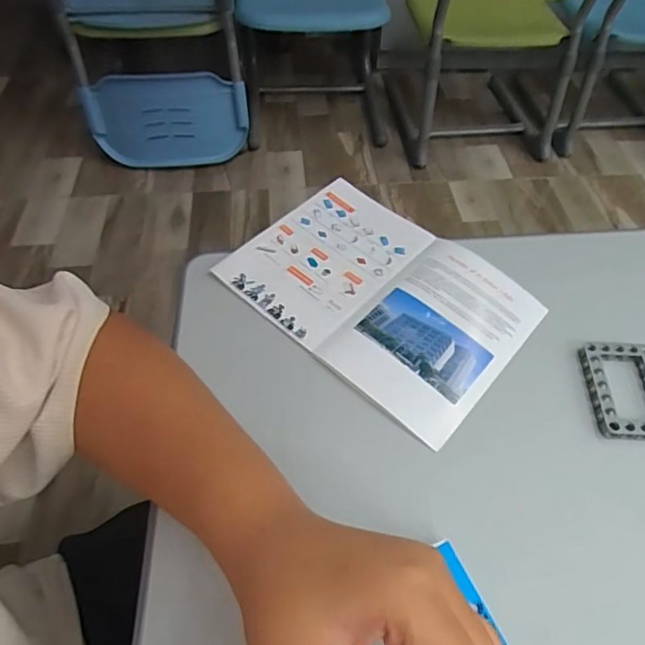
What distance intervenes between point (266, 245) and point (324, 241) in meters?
0.047

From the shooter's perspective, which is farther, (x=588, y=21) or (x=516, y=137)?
(x=516, y=137)

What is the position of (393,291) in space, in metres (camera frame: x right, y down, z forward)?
(0.055, -0.024, 0.398)

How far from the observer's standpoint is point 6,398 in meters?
0.287

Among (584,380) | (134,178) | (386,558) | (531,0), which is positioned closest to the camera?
(386,558)

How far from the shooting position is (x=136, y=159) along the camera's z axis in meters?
1.418

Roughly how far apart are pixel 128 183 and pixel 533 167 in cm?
107.9

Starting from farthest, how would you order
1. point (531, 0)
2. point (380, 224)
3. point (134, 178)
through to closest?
point (134, 178)
point (531, 0)
point (380, 224)

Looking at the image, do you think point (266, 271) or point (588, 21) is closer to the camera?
point (266, 271)

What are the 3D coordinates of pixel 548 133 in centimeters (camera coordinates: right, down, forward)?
(61.3, -51.4, 135.1)

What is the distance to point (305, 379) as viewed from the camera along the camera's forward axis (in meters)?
0.388

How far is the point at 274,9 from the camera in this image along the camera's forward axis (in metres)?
1.167

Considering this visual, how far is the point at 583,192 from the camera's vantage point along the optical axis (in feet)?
4.510

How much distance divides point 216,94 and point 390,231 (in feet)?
3.348

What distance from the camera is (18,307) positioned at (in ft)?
0.981

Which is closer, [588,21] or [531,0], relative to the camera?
[531,0]

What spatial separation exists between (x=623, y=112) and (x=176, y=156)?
1.284m

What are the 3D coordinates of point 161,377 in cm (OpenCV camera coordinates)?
(-8.9, 3.0, 30.7)

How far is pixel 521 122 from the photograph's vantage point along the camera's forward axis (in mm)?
1462

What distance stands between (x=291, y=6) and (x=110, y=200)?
24.90 inches

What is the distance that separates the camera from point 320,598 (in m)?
0.192

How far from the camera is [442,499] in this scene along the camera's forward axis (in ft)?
1.086

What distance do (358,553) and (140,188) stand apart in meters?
1.331
